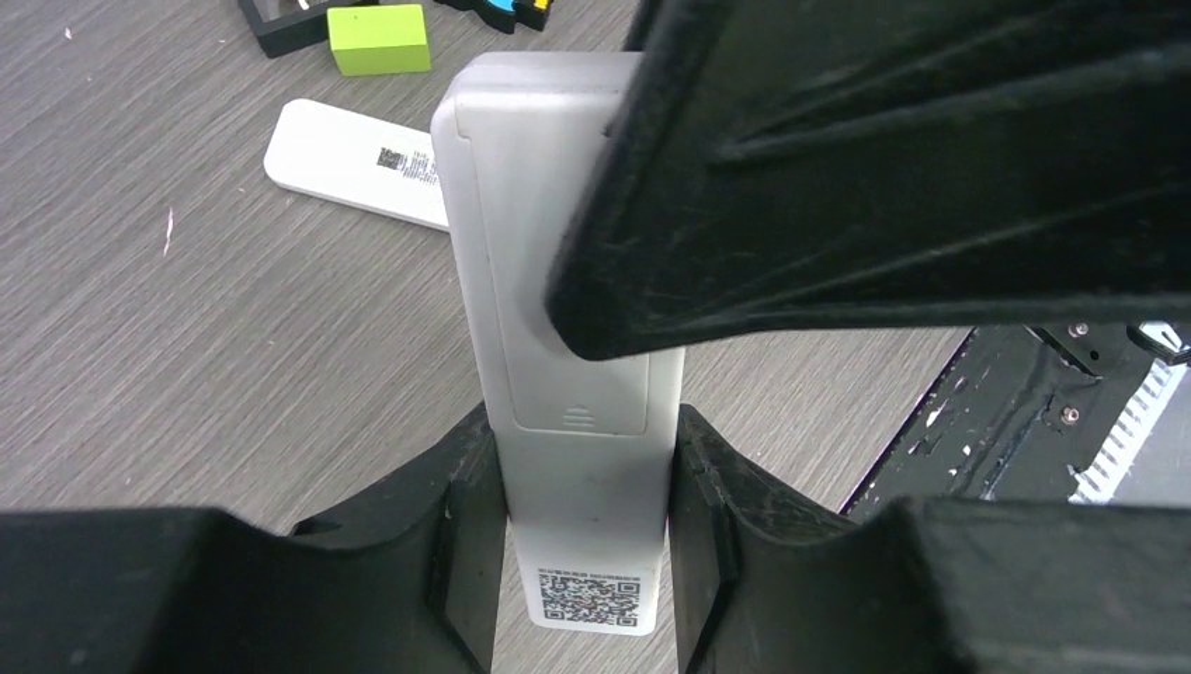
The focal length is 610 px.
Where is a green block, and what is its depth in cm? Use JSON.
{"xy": [378, 34], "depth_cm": 32.5}
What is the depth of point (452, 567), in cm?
8.5
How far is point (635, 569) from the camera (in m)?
0.140
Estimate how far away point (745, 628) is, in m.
0.066
